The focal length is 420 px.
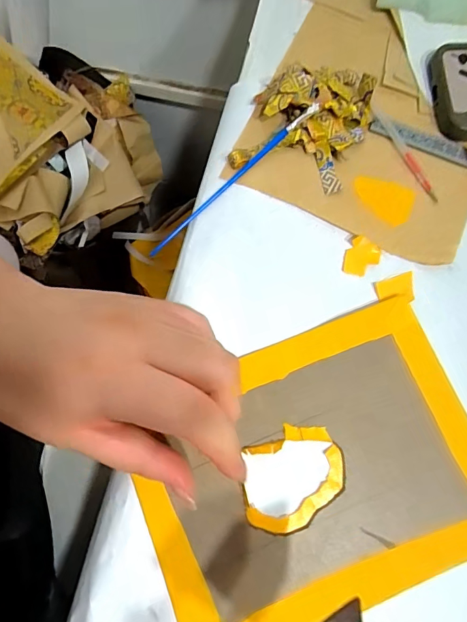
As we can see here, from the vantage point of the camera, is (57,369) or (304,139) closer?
(57,369)

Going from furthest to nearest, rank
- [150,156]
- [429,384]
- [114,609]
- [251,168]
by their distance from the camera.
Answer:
[150,156]
[251,168]
[429,384]
[114,609]

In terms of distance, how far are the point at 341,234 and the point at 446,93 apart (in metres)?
0.139

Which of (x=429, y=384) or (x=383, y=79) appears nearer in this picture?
(x=429, y=384)

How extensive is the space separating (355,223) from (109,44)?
0.584 meters

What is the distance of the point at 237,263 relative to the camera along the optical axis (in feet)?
0.922

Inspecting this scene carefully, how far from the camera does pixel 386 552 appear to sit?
0.756 ft

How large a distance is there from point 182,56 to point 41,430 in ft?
2.139

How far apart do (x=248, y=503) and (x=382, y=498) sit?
7.7 cm

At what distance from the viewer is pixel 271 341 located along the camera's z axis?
26.4 cm

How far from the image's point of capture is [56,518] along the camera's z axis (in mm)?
341

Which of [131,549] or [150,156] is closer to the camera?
[131,549]

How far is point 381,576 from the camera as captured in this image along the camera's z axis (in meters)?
0.227

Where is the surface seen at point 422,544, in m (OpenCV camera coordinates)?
(0.104, 0.129, 0.231)

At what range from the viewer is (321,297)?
27.4cm

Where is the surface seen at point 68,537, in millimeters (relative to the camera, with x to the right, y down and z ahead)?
(-131, 179, 334)

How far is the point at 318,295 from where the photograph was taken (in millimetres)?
274

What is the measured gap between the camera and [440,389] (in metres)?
0.253

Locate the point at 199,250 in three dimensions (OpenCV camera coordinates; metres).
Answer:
(-0.023, -0.041, 0.284)

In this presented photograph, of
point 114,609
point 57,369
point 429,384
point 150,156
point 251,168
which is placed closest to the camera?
point 57,369

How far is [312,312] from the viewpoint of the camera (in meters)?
0.270

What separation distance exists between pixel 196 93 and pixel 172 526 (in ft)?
2.254

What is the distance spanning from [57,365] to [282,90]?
0.232 metres
